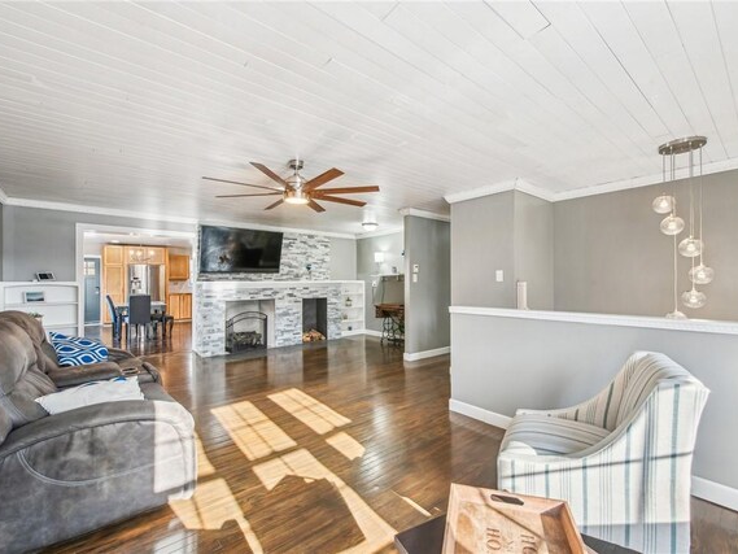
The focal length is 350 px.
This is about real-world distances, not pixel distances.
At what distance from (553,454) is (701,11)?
2107mm

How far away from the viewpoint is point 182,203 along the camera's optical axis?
16.1 feet

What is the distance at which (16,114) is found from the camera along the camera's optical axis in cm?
236

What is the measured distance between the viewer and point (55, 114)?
237 centimetres

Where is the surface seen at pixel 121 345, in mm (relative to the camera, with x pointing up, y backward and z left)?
(-1388, -7204, 4999)

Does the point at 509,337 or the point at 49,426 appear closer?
the point at 49,426

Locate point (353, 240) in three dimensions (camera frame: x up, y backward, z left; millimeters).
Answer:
(895, -8553, 364)

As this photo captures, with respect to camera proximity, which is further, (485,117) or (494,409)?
(494,409)

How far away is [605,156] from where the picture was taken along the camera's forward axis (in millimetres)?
3099

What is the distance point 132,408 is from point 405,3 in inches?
95.0

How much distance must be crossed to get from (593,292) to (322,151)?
3498 mm

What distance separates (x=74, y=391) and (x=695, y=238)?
5.27 metres

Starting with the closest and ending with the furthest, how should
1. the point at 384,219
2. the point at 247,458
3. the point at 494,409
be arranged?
the point at 247,458, the point at 494,409, the point at 384,219

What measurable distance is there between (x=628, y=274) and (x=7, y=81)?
5321 millimetres

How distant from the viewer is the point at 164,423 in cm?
203

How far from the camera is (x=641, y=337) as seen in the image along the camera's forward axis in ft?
7.49

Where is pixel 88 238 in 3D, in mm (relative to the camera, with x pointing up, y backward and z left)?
(945, -8628, 6755)

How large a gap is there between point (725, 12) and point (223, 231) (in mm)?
6412

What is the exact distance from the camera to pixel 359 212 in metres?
5.65

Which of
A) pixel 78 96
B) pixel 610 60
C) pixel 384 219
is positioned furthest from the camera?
pixel 384 219

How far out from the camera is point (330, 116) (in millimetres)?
2358

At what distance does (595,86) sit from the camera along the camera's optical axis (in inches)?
78.3

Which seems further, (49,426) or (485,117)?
(485,117)
